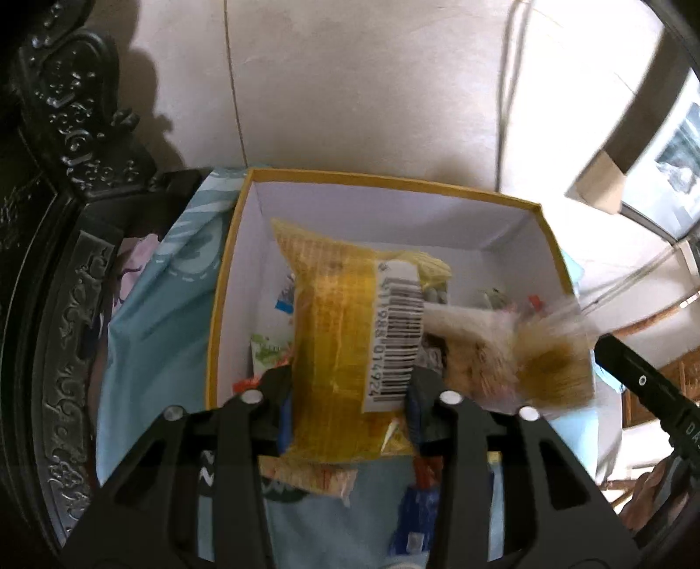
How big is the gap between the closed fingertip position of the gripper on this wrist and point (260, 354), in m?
0.15

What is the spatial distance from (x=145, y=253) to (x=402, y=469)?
1.333 feet

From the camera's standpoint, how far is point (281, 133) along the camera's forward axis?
0.839ft

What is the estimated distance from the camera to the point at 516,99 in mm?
198

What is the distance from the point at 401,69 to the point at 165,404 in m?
0.41

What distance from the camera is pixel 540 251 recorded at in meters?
0.26

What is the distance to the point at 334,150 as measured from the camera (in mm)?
280

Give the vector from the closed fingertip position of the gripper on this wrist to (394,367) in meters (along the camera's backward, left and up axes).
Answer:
(0.051, -0.014, 0.008)

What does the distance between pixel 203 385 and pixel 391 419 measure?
234 millimetres

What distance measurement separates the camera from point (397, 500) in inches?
7.93

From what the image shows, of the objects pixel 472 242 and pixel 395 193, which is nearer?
pixel 395 193

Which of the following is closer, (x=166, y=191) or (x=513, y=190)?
(x=166, y=191)

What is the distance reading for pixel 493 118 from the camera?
22.7 cm

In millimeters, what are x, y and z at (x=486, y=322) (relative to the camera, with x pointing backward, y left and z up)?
(-209, -118, -37)

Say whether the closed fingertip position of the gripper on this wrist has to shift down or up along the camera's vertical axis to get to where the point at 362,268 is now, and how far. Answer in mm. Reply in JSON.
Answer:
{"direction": "up", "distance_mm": 38}

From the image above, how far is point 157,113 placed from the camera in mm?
201

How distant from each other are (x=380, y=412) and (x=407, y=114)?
0.889ft

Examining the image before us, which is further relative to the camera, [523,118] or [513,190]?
[513,190]

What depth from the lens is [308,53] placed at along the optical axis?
0.18 metres

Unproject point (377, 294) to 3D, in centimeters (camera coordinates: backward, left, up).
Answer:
(-8.0, -0.8, -0.4)

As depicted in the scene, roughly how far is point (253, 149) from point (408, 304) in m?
0.28

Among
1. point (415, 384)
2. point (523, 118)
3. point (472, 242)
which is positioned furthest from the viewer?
point (472, 242)

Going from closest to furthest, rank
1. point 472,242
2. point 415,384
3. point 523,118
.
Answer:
point 415,384, point 523,118, point 472,242

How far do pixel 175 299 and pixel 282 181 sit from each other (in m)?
0.17

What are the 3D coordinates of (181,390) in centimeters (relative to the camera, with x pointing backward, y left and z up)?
(-22.7, 17.9, -11.7)

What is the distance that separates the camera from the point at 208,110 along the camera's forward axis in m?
0.21

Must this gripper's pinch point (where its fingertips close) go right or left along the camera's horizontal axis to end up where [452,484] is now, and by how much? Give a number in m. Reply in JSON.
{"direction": "right", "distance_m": 0.022}
